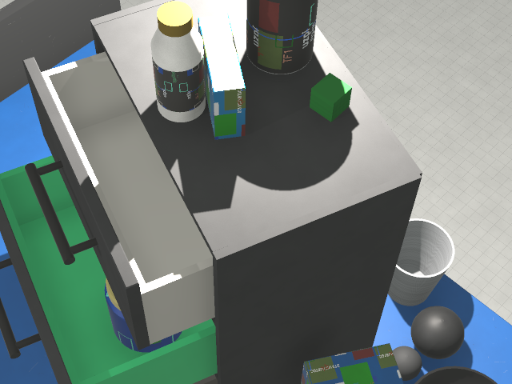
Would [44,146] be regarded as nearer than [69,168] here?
No

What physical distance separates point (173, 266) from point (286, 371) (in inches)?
8.69

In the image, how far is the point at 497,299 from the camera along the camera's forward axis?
220.0 centimetres

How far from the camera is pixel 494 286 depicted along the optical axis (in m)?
2.221

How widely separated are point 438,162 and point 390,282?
4.989ft

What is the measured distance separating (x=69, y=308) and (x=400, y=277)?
1.339ft

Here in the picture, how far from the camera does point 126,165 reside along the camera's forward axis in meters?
0.975

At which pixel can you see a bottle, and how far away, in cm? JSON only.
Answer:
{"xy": [178, 64], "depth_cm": 77.7}

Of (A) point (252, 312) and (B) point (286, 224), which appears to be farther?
(A) point (252, 312)

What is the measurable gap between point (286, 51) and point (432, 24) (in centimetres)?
199.0

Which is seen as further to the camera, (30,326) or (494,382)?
(30,326)

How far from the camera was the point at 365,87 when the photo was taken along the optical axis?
2584 mm

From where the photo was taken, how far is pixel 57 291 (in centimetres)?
103.6

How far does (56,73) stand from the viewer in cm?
91.9

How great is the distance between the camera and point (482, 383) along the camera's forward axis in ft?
3.620

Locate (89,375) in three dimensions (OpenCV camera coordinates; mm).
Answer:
(-181, 199, 978)

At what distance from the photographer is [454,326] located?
1112 millimetres

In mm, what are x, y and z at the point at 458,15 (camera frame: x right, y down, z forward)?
(619, -540, 2758)

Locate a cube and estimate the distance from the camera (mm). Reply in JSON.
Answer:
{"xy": [330, 97], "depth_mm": 828}
